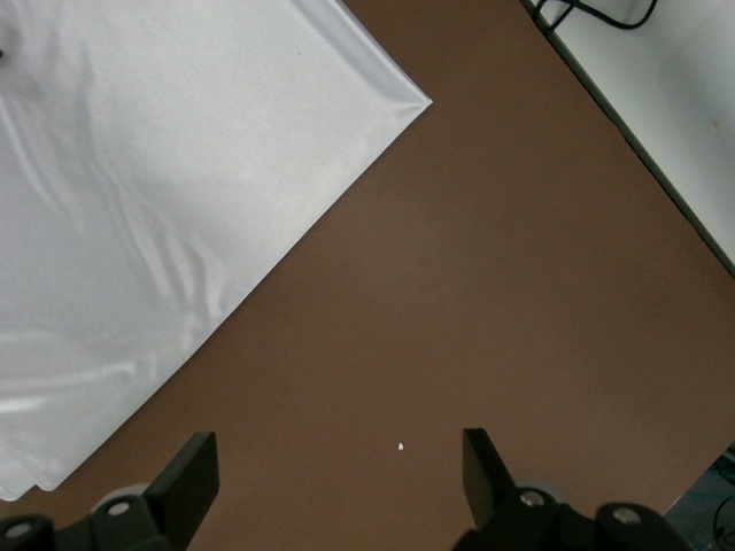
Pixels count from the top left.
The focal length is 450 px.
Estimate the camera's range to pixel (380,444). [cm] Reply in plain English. The depth of pixel (380,444) is 61.9 cm.
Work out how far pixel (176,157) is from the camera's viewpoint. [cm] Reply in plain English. The distance from the camera to pixel (176,157) comes out to 51.4 cm.
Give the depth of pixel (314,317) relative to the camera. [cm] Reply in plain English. From where the picture was taken, pixel (314,317) is about 57.4 cm away.
